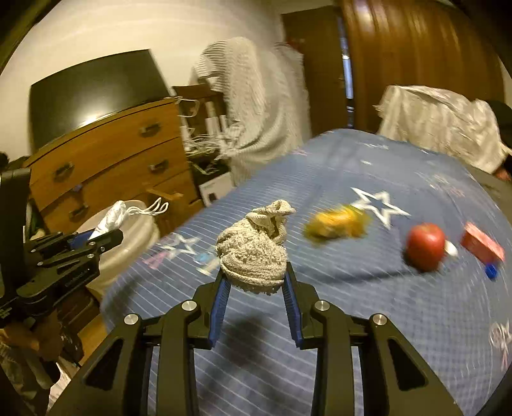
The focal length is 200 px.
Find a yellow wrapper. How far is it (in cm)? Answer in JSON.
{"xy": [344, 221], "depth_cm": 29.7}
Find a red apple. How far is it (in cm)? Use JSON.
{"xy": [416, 252], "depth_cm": 21.4}
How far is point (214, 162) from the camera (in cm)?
113.5
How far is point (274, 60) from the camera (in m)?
1.449
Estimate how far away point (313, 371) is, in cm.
13.6
